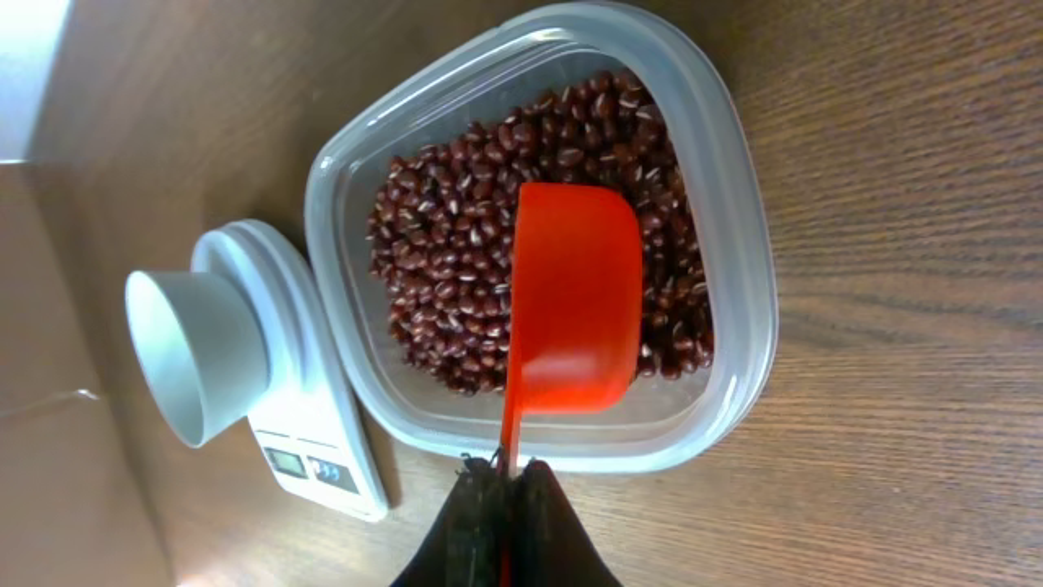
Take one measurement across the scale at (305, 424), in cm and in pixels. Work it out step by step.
Physical size ≈ 22.1 cm
Opposite edges: (233, 222), (341, 511)
Apparent size = √((341 − 233)² + (511 − 222)²) = 309 px
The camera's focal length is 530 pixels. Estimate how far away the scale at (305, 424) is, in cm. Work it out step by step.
Distance = focal length × physical size / apparent size = 530 × 22.1 / 309 = 37.9 cm
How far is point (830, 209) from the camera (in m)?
0.16
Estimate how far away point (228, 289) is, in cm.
34.0
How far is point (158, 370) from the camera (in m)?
0.38
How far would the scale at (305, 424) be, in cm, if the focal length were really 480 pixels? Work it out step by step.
Distance = focal length × physical size / apparent size = 480 × 22.1 / 309 = 34.3 cm
